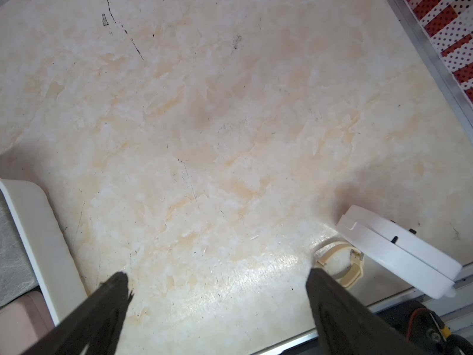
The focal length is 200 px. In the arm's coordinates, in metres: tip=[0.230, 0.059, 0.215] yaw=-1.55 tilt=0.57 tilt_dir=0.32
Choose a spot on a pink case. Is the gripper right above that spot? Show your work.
Pink case: pixel (22, 322)
Going straight down, the gripper lands at: (242, 222)
Gap right in the picture ~ -0.301 m
Gap up in the picture ~ -0.128 m
Picture right, in the arm's axes = (cos(yaw), sin(yaw)) = (cos(-1.55), sin(-1.55)) = (0.021, -1.000)
Picture up, in the arm's axes = (-sin(yaw), cos(yaw)) = (1.000, 0.021)
Move = gap right * picture right + gap up * picture up = -0.301 * (0.021, -1.000) + (-0.128) * (1.000, 0.021) = (-0.134, 0.298) m
Goal = tip + move = (0.230, 0.059) + (-0.134, 0.298) = (0.096, 0.357) m
Length of the move = sqrt((-0.134)**2 + 0.298**2) = 0.327 m
Lined up (within 0.02 m)? 0.327 >= 0.02, so no
